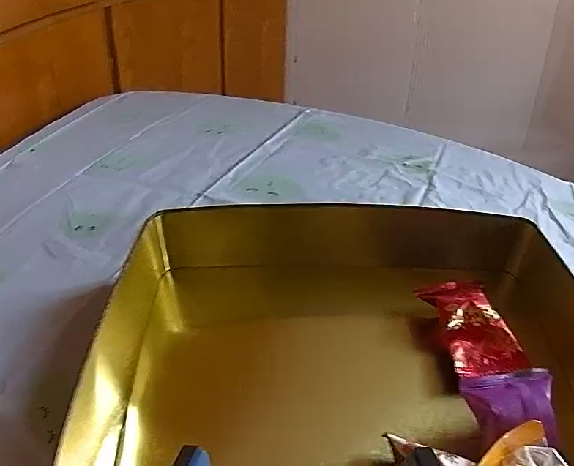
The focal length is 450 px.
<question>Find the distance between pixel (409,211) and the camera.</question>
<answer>12 inches.</answer>
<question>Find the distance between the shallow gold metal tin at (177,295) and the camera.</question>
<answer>12 inches.</answer>
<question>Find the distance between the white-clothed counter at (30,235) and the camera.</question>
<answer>15 inches.</answer>
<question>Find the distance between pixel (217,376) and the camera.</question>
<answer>10 inches.</answer>
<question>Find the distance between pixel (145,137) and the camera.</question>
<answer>22 inches.</answer>
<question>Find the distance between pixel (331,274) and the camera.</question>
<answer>13 inches.</answer>
